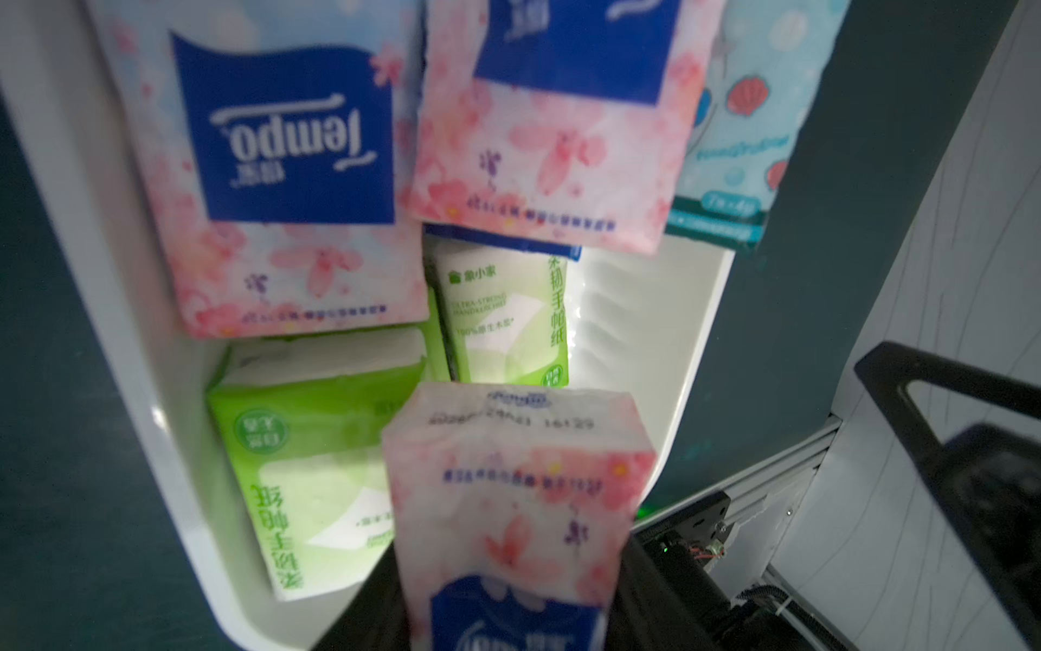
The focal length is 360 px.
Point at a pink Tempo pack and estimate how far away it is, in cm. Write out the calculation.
Pixel: (518, 471)
Endpoints: (394, 517), (633, 517)
Size in pixels = 633 - 394 = 239 px
Real size ≈ 4.0 cm
Depth = focal length · real size / size in pixels = 360 · 4.0 / 239 = 6.0 cm
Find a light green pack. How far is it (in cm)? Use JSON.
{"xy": [500, 286], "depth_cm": 11.1}
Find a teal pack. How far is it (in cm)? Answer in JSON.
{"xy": [771, 48], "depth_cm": 7.6}
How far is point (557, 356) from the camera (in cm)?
13.2
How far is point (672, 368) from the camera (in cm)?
14.8
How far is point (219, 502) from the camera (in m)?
0.088
